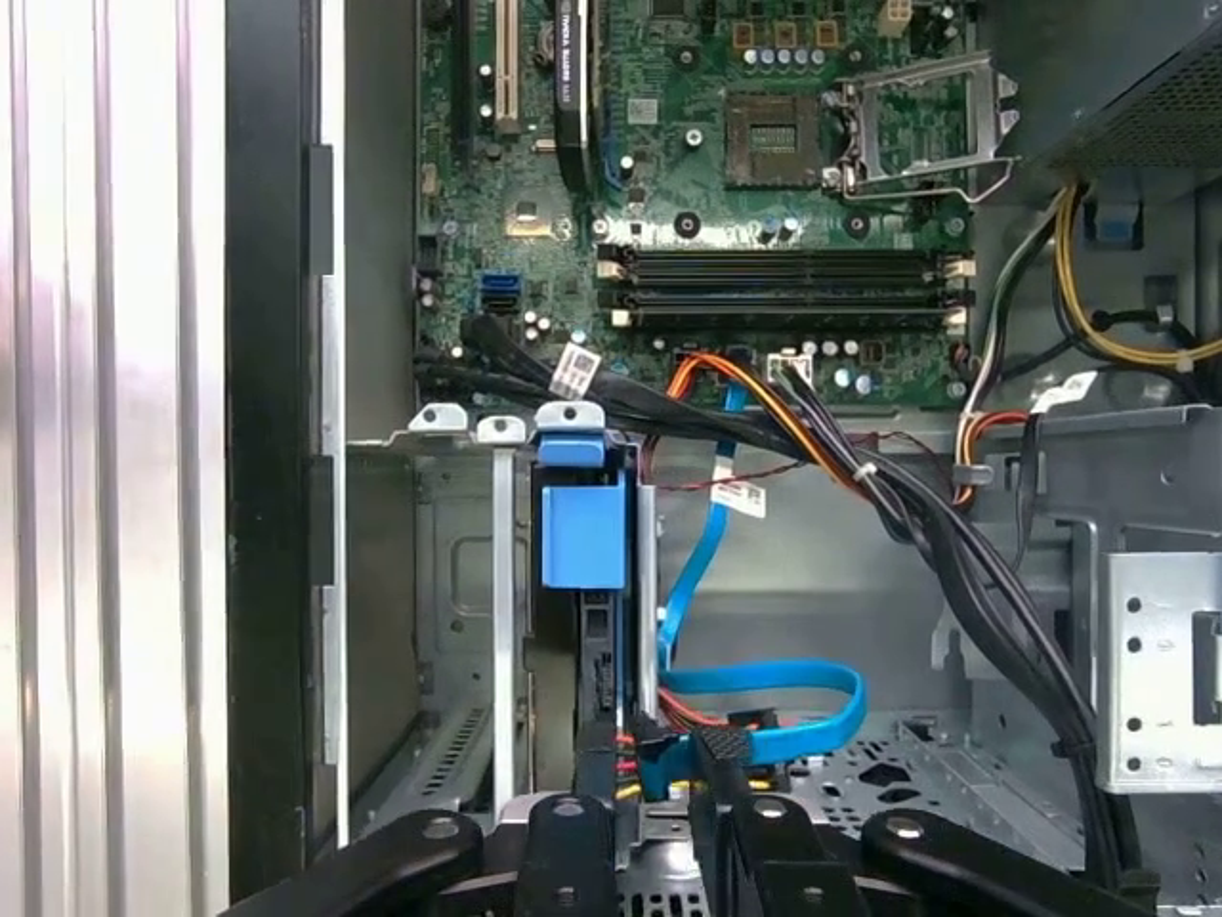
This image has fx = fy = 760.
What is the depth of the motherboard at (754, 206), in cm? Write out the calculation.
Physical size ≈ 24.3 cm
Opposite edges: (421, 206), (970, 206)
Size in pixels = 970 - 421 = 549 px
Distance = focal length × physical size / size in pixels = 760 × 24.3 / 549 = 33.6 cm
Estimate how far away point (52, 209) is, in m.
0.36
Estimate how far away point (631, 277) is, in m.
0.32
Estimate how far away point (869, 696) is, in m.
0.35
